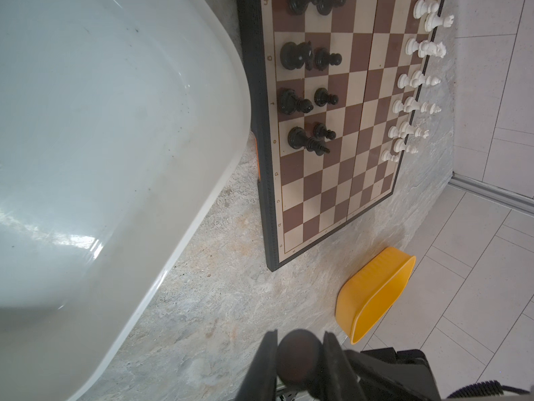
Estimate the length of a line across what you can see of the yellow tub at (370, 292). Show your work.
True size ≈ 22.7 cm
Edge pixels: (340, 325), (405, 253)
Size in pixels = √((405 − 340)² + (325 − 253)²) = 97 px
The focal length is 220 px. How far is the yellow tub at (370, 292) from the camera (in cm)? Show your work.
Depth = focal length × true size ÷ size in pixels = 220 × 22.7 ÷ 97 = 51.5 cm
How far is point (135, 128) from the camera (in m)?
0.155
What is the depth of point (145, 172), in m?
0.170
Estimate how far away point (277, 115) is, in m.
0.205
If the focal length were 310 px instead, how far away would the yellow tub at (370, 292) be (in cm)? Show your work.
Depth = focal length × true size ÷ size in pixels = 310 × 22.7 ÷ 97 = 72.5 cm
